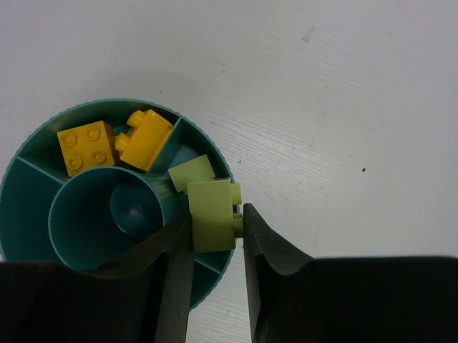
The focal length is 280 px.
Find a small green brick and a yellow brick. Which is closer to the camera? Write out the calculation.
Small green brick: pixel (195, 171), depth ≈ 20.0 cm
Yellow brick: pixel (139, 146), depth ≈ 15.8 cm
Depths: 15.8 < 20.0
Closer: yellow brick
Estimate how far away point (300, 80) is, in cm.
28.7
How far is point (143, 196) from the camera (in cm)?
24.5
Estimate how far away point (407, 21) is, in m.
0.298
